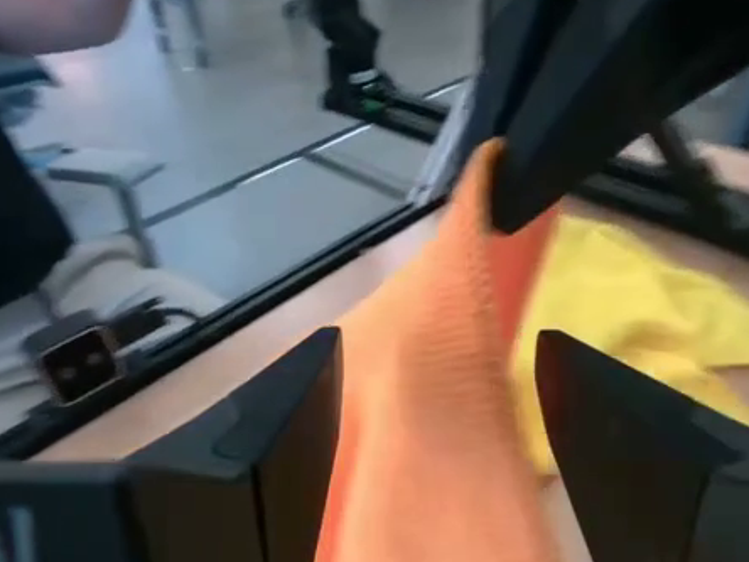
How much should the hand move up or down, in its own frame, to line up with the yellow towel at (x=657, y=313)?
down by 8.0 centimeters
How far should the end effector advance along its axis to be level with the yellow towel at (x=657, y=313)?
approximately 20.6 centimeters
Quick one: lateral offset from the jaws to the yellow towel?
right by 15.3 centimeters
